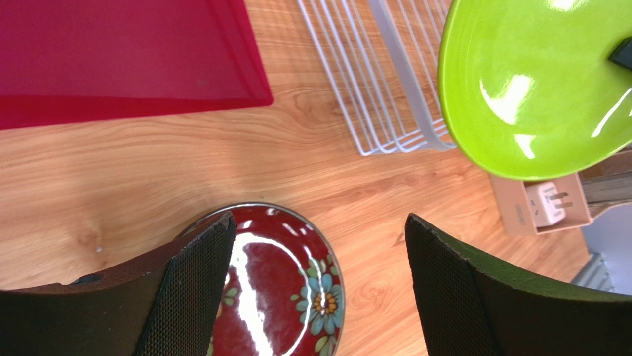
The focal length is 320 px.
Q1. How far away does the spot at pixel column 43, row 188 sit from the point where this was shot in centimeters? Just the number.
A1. 19.7

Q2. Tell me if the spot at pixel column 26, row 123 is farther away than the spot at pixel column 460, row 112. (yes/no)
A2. yes

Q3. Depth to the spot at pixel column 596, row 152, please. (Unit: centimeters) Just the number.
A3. 17.5

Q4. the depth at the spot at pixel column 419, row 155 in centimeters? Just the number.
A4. 40.6

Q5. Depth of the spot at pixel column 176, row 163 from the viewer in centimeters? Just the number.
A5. 24.3

